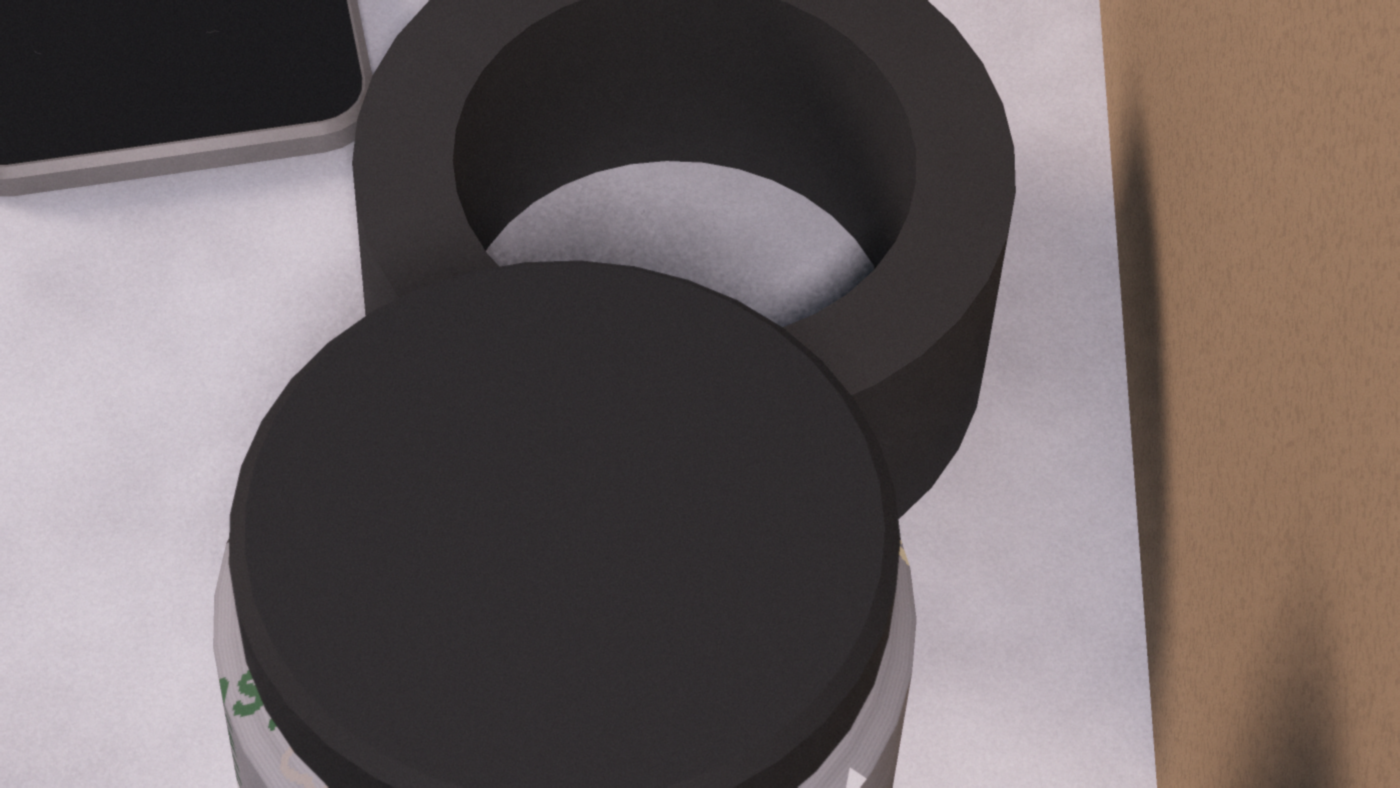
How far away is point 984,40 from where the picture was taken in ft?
2.013

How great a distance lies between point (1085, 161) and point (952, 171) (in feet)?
0.233

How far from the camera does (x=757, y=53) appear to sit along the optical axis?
0.566 meters

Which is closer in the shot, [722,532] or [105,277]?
[722,532]

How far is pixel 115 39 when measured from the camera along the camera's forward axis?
23.46 inches

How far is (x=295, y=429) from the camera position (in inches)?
15.09

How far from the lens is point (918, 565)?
546 mm

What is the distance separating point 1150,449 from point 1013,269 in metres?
0.056

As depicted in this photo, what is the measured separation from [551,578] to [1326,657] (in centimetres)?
9.7

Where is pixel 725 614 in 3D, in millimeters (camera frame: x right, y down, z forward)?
(3, 25, 371)

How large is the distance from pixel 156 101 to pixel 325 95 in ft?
0.100

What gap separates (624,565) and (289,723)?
0.042 metres

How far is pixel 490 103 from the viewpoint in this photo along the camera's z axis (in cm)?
55.2

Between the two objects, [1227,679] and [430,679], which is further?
[1227,679]

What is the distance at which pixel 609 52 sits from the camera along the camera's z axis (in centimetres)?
56.6

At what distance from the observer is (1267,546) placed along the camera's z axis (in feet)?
1.434

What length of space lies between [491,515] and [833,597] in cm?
4.1

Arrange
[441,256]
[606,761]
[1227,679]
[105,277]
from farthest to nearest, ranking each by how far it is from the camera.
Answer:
[105,277], [441,256], [1227,679], [606,761]

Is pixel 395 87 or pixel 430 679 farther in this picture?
pixel 395 87

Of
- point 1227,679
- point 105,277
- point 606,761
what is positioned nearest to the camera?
point 606,761

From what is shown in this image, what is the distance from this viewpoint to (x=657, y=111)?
58.2cm

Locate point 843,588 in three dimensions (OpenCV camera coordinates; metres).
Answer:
(0.016, 0.022, 0.373)

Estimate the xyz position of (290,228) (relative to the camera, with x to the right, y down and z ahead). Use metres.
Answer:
(-0.073, -0.030, 0.582)
